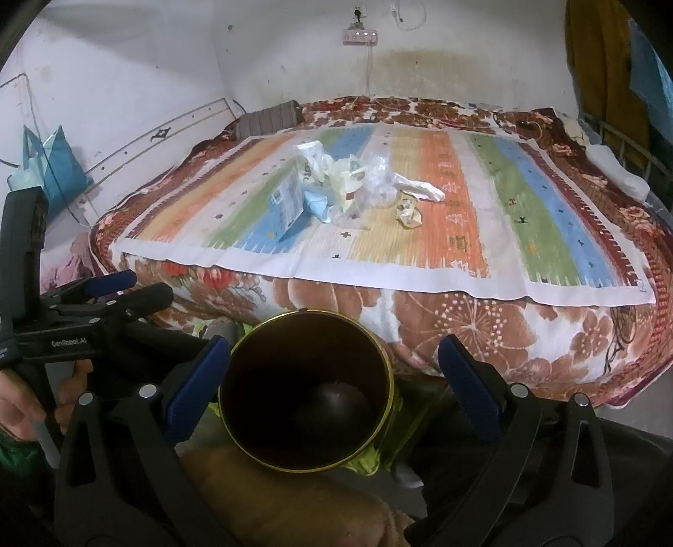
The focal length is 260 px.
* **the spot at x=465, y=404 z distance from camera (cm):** 8.5
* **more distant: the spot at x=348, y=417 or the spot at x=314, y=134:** spot at x=314, y=134
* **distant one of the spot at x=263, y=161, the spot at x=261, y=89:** spot at x=261, y=89
